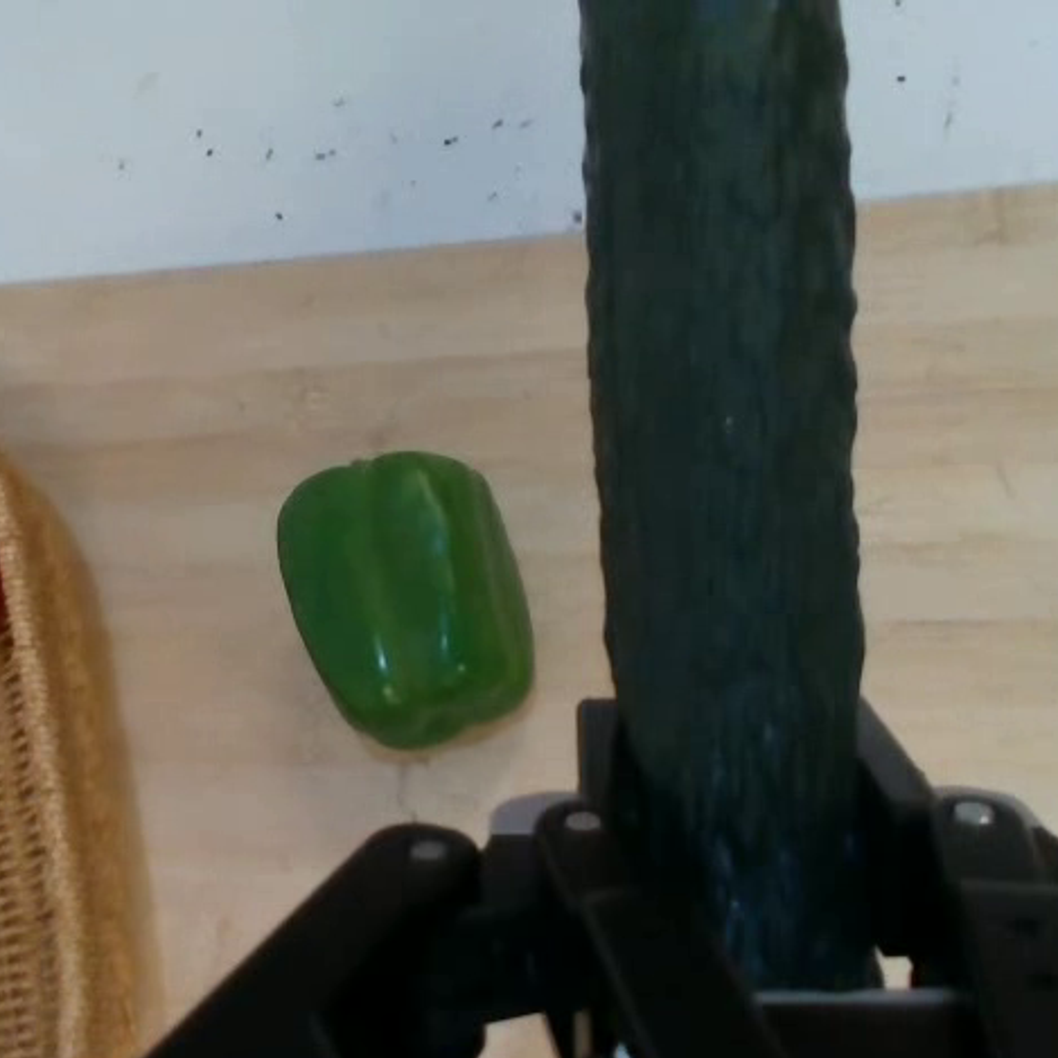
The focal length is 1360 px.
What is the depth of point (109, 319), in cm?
53.8
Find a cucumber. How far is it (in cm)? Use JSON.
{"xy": [716, 152], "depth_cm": 13.8}
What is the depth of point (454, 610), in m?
0.39
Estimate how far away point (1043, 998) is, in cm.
9.9
